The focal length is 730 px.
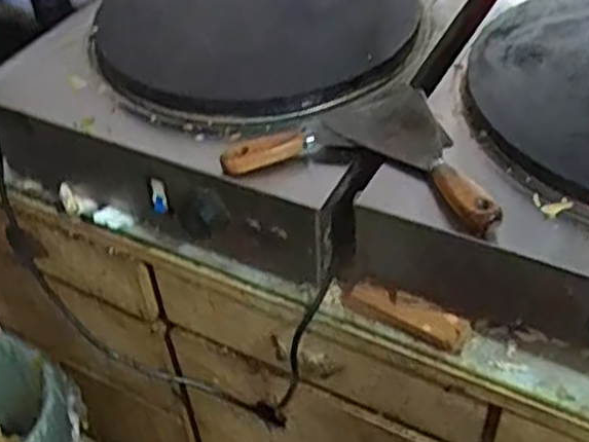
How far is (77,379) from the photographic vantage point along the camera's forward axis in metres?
1.21

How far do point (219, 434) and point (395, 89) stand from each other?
637 millimetres

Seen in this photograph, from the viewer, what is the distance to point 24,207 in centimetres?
91.4

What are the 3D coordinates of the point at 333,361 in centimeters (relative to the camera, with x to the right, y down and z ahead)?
(4.2, 15.1, 78.4)

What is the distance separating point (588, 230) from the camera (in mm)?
604

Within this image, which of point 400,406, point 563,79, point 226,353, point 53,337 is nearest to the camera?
point 563,79

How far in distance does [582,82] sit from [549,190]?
0.459 ft

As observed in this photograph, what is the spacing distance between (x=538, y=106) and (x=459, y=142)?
8.0 centimetres

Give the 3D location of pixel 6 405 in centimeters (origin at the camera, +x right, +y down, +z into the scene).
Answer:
(-52.5, 33.7, 131.3)

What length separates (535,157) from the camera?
2.143ft

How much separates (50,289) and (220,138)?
0.43 meters

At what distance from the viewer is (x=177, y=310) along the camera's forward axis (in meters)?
0.89

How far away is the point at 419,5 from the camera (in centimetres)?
87.5

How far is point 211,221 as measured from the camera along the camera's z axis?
2.404ft

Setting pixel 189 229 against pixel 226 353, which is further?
pixel 226 353

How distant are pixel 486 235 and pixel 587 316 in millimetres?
101

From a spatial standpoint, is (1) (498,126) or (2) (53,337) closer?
(1) (498,126)

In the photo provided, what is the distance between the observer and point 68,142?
2.777ft

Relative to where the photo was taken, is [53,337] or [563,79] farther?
[53,337]

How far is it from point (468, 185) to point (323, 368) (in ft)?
0.95

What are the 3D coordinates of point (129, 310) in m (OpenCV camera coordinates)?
(-0.215, 0.117, 0.940)

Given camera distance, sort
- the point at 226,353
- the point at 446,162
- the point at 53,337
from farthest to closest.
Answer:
the point at 53,337 > the point at 226,353 > the point at 446,162

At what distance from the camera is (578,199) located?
0.62 m
